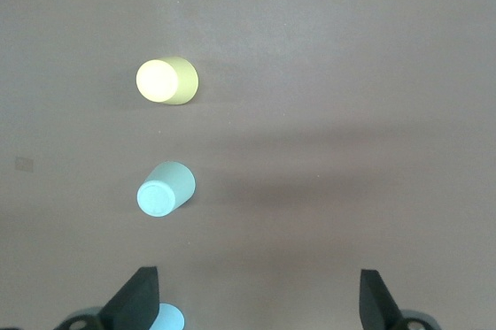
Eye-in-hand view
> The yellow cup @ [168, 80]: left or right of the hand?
left
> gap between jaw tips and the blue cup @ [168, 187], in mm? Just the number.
369
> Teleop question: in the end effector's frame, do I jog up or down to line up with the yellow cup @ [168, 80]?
up
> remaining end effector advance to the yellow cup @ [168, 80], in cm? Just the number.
31.6
